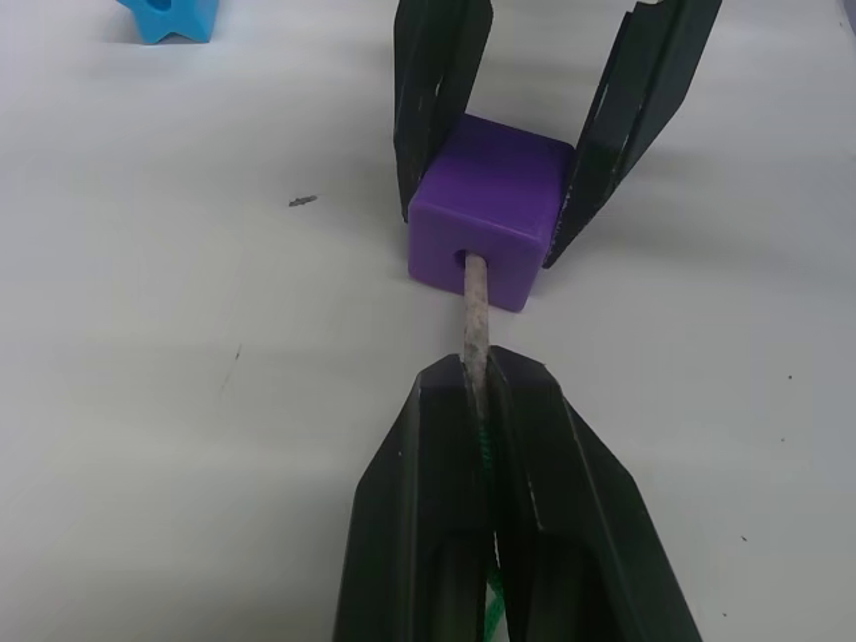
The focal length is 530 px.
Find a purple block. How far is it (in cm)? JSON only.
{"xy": [486, 209], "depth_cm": 10.6}
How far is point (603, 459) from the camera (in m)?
0.07
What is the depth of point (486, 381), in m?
0.09
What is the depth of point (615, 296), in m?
0.12
